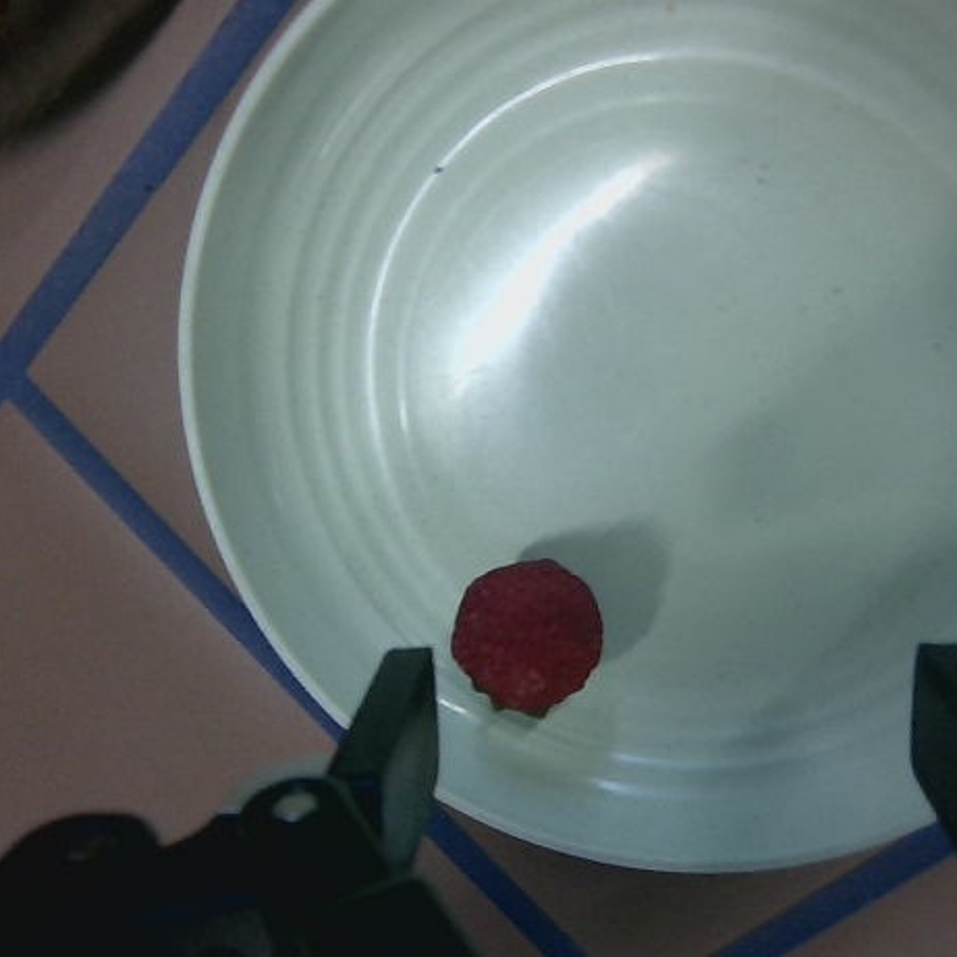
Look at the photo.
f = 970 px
Right or left: which way to slide the gripper toward the plate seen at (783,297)? The plate? right.
From the tips of the fingers, how far forward along the approach axis is the plate, in centimeters? It's 4.4 centimetres.
